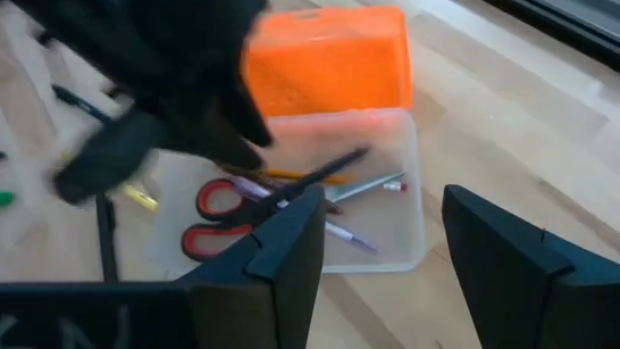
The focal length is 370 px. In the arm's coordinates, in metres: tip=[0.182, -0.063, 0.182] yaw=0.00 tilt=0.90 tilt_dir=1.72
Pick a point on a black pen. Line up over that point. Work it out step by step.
Black pen: pixel (338, 163)
Where the gripper would land: (418, 300)
Gap right in the picture ≈ -0.064 m
Gap up in the picture ≈ 0.116 m
Picture right, in the arm's axes = (cos(yaw), sin(yaw)) = (cos(0.00), sin(0.00)) = (1.000, 0.000)
Picture up, in the arm's axes = (-sin(yaw), cos(yaw)) = (0.000, 1.000)
Move = gap right · picture right + gap up · picture up = -0.064 · (1.000, 0.000) + 0.116 · (0.000, 1.000) = (-0.064, 0.116) m
Goal = tip + move = (0.182, -0.063) + (-0.064, 0.116) = (0.118, 0.053) m
Distance to move = √((-0.064)² + 0.116²) = 0.132 m
Lined up to begin with (within 0.02 m)? 0.132 ≥ 0.02, so no
